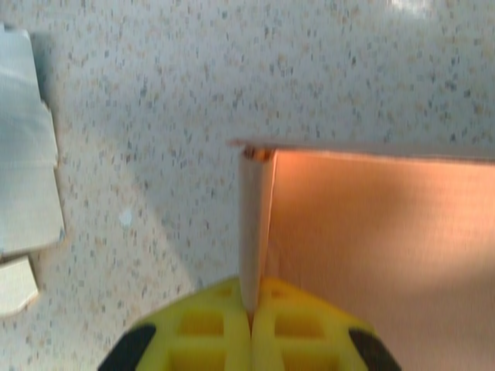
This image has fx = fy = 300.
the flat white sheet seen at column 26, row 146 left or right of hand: Left.
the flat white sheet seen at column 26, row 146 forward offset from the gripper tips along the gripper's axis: 83 millimeters.
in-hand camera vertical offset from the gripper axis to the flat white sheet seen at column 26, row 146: 18 millimeters up.
